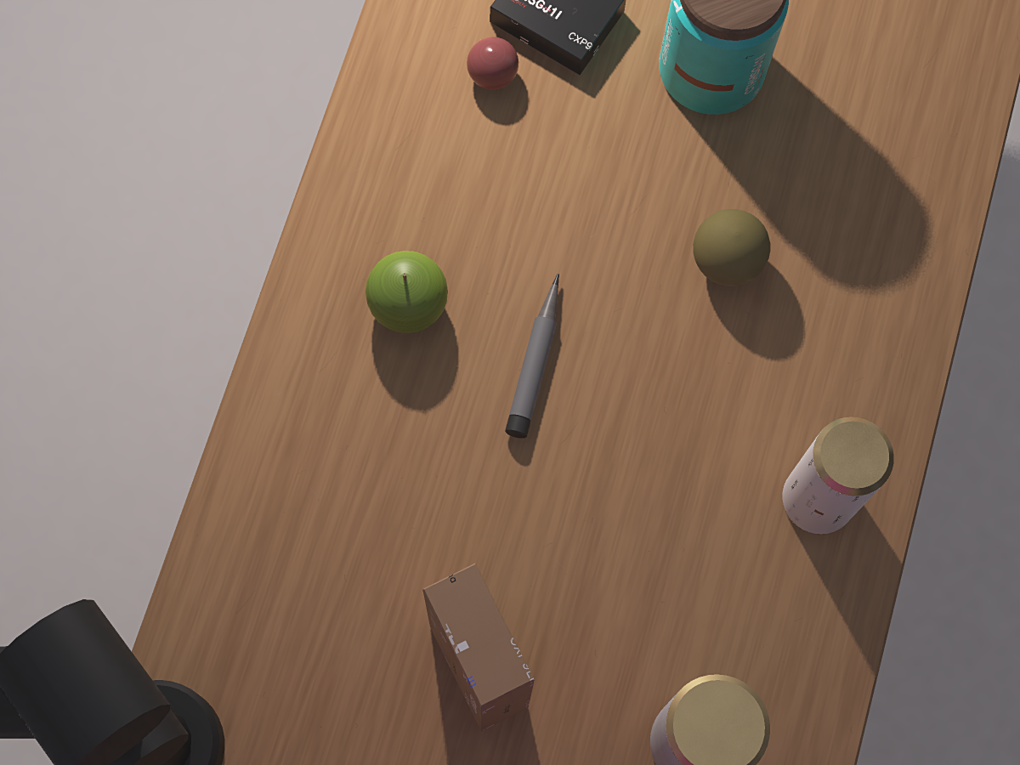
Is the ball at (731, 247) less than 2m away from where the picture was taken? Yes
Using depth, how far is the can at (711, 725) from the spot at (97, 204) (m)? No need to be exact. Around 1.2m
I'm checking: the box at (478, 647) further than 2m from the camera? No
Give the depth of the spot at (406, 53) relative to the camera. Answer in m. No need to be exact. Around 1.4m
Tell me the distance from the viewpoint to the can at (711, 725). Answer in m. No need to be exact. Around 1.1m
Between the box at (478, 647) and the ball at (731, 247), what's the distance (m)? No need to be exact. Around 0.4m
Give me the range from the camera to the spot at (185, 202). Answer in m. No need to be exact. Around 2.1m
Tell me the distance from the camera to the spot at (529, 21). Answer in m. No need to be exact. Around 1.4m
